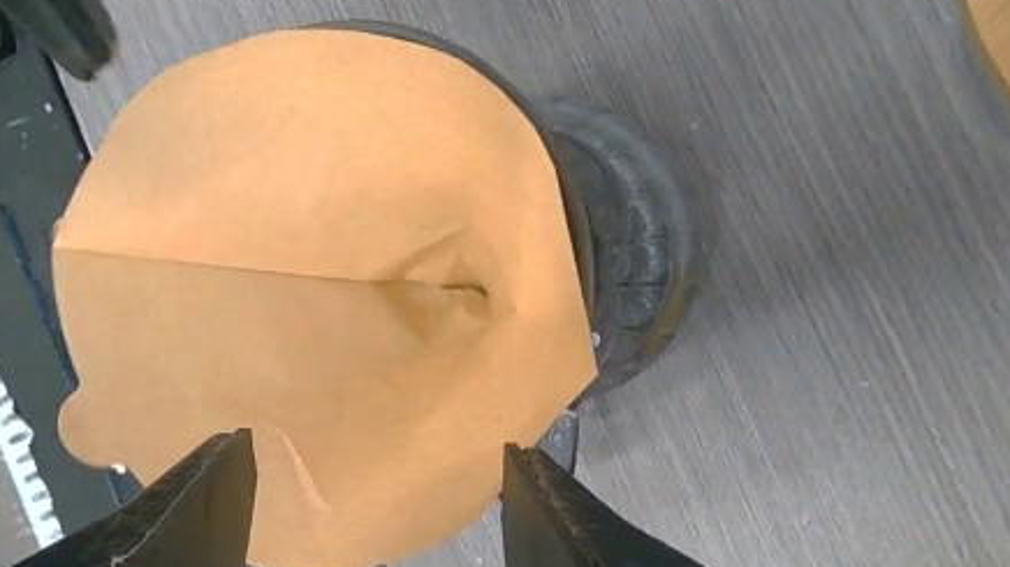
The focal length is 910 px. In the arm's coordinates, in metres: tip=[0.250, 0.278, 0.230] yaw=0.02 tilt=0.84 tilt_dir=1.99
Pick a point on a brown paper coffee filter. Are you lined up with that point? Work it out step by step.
Brown paper coffee filter: at (311, 251)
Where the gripper would land if it went straight down: (427, 435)
Offset right in the image ~ -0.023 m
Offset up in the image ~ 0.034 m
Image right, in the arm's axes = (cos(yaw), sin(yaw)) = (cos(0.02), sin(0.02)) = (1.000, 0.020)
Image up, in the arm's axes = (-sin(yaw), cos(yaw)) = (-0.020, 1.000)
Move = offset right * image right + offset up * image up = -0.023 * (1.000, 0.020) + 0.034 * (-0.020, 1.000) = (-0.024, 0.034) m
Goal = tip + move = (0.250, 0.278) + (-0.024, 0.034) = (0.226, 0.312) m
Distance to move = sqrt((-0.024)**2 + 0.034**2) = 0.042 m
Lined up (within 0.02 m)? 0.042 >= 0.02, so no
